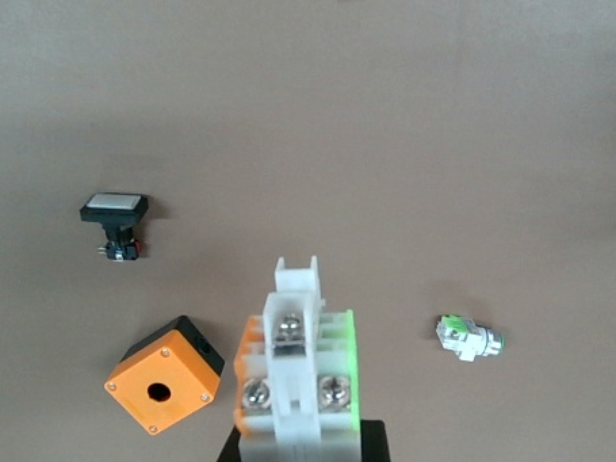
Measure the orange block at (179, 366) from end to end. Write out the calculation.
Physical size ≈ 9.5 cm
Endpoints: (128, 411), (207, 343)
Size in pixels = √((207 - 128)² + (411 - 343)²) = 104 px
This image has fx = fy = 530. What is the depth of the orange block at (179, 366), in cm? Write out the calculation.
Distance = focal length × physical size / size in pixels = 530 × 9.5 / 104 = 48.4 cm
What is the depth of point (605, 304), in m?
0.543
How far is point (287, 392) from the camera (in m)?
0.124
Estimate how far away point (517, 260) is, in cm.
52.2
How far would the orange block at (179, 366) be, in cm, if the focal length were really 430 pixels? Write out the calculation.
Distance = focal length × physical size / size in pixels = 430 × 9.5 / 104 = 39.3 cm
